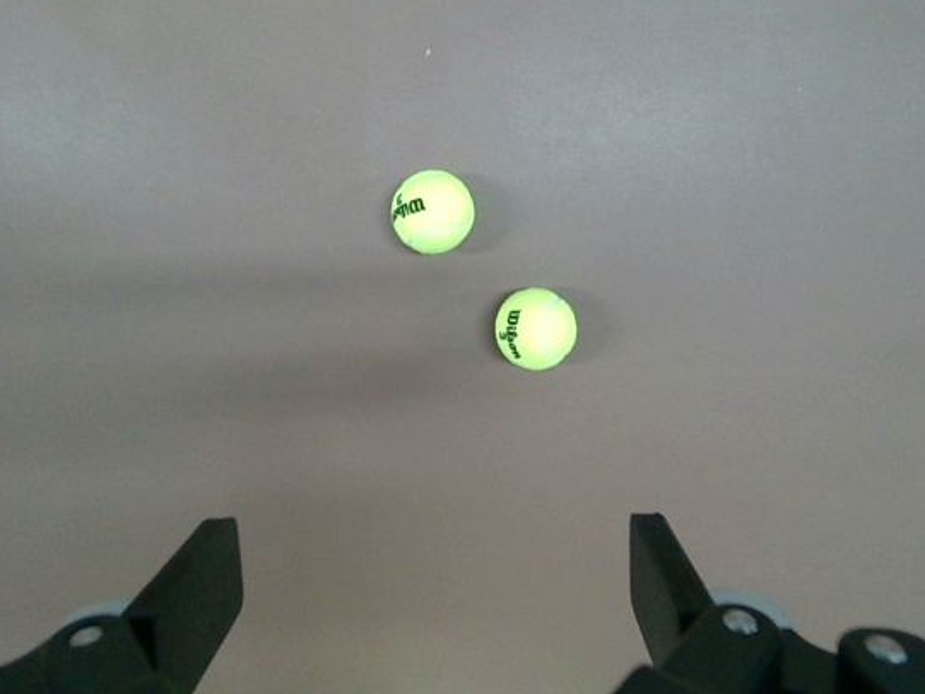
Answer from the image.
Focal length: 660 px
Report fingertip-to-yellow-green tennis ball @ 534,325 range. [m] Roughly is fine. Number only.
0.37

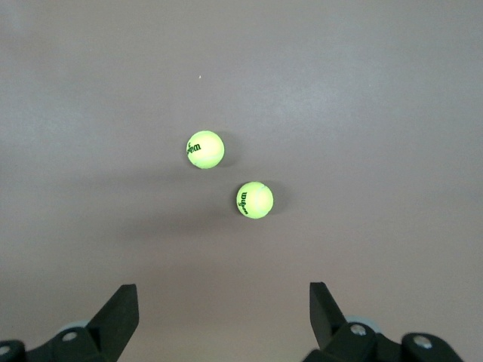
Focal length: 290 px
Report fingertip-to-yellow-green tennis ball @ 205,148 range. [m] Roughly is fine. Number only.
0.36

